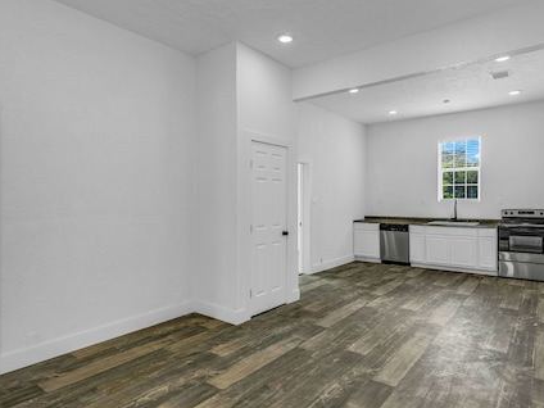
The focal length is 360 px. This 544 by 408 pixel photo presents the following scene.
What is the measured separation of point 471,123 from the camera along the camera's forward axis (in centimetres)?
704

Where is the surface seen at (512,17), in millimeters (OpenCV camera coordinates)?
(2194, -1697, 3250)

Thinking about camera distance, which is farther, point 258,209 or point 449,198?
point 449,198

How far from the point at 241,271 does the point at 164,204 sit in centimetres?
114

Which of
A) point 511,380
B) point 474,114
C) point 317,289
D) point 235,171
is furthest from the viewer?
point 474,114

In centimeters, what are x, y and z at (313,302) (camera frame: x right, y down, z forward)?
(56, 132, 478)

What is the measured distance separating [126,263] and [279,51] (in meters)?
2.93

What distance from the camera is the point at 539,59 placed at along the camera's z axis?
14.4ft

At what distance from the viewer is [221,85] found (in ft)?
13.6

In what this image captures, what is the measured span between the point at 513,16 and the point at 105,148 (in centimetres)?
400

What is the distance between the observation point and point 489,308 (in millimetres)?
4369

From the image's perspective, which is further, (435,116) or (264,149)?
(435,116)

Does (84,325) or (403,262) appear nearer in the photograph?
(84,325)

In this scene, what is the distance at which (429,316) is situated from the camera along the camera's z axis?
4.12 m

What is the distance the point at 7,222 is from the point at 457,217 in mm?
7252

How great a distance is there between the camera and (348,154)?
7704mm

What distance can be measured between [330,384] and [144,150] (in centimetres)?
291

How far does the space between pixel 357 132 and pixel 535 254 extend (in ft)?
13.4

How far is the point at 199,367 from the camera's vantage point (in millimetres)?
2932

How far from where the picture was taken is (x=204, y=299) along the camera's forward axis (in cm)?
428

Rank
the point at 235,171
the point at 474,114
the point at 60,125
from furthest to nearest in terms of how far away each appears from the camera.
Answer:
the point at 474,114 → the point at 235,171 → the point at 60,125

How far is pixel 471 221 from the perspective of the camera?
22.9ft

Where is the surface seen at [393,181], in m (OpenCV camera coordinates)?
(2.73, -0.50, 8.01)
